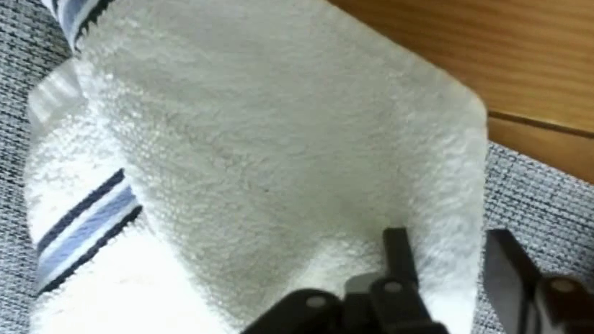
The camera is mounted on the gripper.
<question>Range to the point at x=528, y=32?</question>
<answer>188 mm</answer>
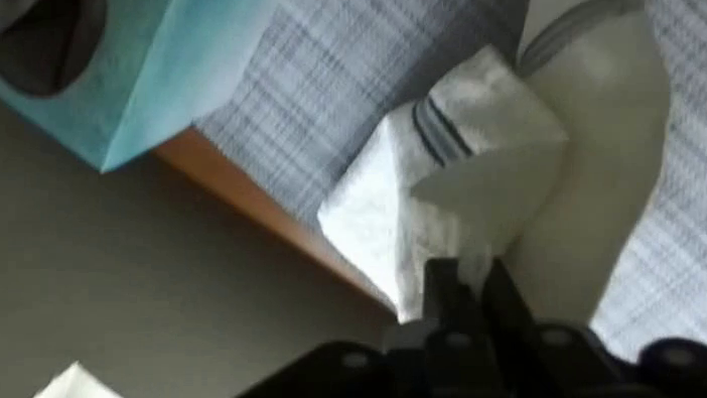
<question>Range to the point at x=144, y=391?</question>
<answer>434 mm</answer>
